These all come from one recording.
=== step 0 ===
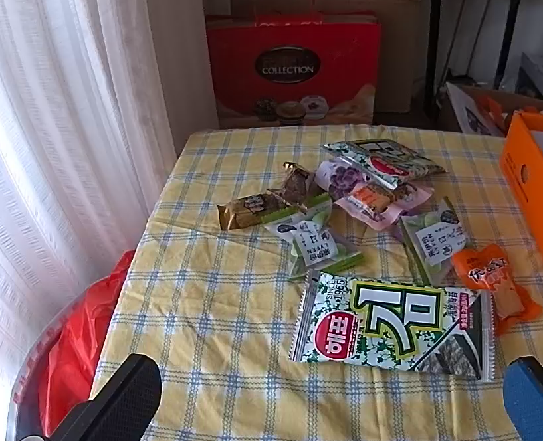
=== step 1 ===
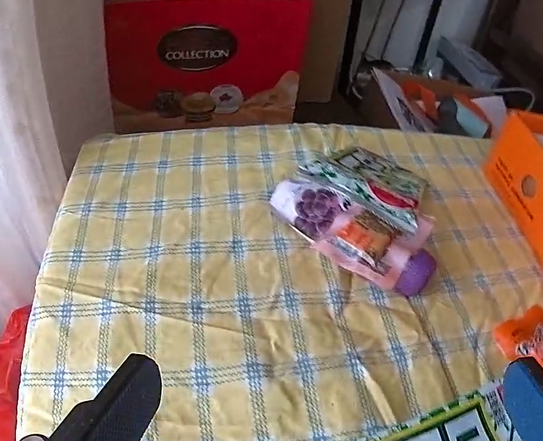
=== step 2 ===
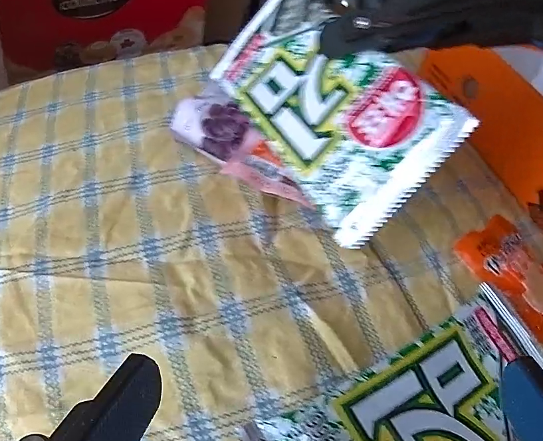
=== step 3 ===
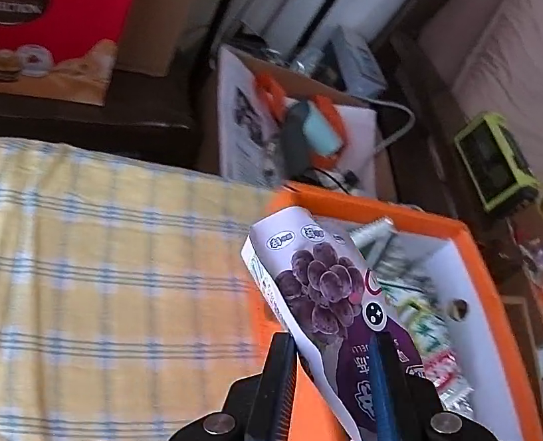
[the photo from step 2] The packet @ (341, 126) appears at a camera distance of 179 millimetres.
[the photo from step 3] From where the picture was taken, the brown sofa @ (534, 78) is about 753 millimetres away.
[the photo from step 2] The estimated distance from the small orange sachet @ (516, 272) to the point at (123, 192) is 225 millimetres.
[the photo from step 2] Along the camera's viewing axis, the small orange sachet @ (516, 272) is 200 millimetres out.
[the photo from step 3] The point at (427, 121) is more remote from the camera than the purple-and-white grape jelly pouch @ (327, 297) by 569 millimetres.
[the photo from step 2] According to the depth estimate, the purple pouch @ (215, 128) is 224 millimetres from the camera.
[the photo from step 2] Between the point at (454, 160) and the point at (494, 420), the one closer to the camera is the point at (494, 420).
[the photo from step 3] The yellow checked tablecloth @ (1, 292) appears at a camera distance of 203 millimetres.
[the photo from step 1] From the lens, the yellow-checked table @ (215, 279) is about 261 millimetres away.
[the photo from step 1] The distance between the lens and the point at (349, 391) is 209 millimetres.
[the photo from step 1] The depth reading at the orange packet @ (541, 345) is 221 millimetres.
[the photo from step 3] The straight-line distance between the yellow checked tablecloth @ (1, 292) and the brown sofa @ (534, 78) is 996 millimetres.
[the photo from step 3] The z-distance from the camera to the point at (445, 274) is 329 millimetres.
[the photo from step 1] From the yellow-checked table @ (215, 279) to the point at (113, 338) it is 76 millimetres.
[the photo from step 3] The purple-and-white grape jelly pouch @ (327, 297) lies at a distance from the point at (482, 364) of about 238 millimetres.
